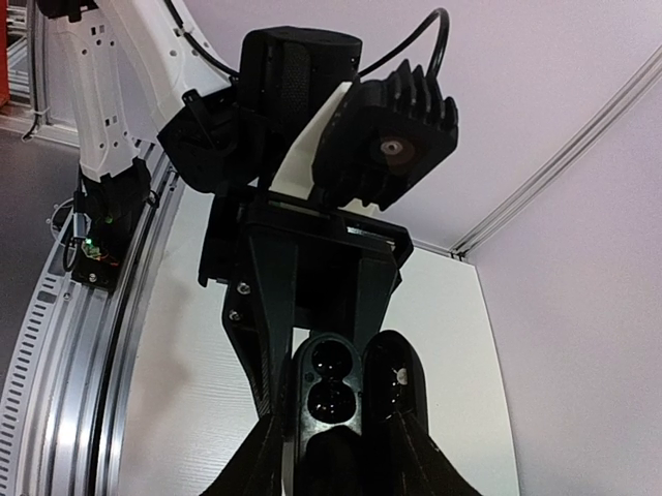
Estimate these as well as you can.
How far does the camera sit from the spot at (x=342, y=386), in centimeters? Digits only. 10.9
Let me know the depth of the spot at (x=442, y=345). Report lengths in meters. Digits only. 0.647
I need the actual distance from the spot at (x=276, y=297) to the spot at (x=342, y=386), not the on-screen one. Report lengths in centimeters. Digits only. 4.1
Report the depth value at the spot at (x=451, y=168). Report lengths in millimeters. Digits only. 689
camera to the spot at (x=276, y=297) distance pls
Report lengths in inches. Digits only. 5.0
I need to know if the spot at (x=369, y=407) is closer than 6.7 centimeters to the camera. no
